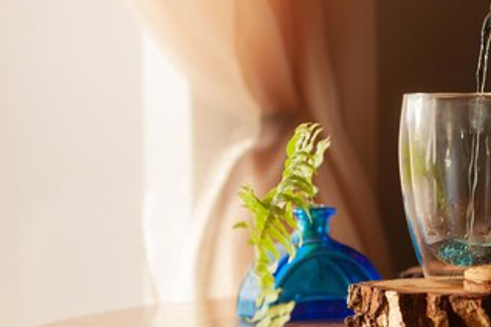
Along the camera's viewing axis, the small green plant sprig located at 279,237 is 134 cm out.
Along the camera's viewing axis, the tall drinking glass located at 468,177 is 130 cm out.
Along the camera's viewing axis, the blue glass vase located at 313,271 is 139 cm out.
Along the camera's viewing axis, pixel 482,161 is 131 cm out.
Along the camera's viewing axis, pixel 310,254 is 138 cm out.
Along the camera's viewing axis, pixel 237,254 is 173 cm out.
